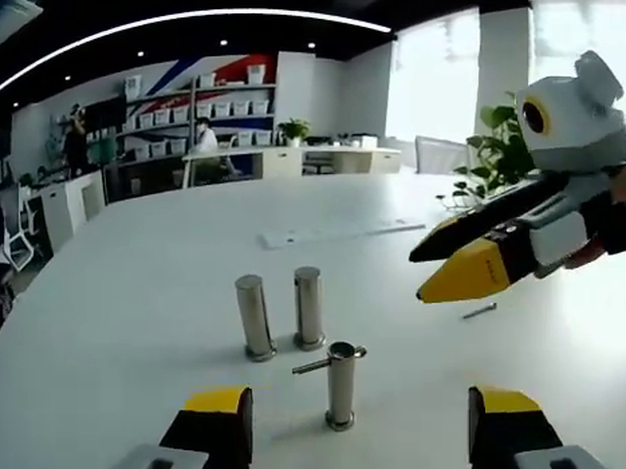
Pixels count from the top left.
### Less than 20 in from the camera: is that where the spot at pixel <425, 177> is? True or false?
False.

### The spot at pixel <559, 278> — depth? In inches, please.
12.2 in.

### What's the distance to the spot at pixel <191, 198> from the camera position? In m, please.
0.752 m.

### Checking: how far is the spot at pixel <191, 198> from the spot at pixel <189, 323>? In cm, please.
58.9 cm.

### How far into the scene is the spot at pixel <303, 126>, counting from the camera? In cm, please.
313.8 cm.

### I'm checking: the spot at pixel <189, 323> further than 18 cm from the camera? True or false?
True.

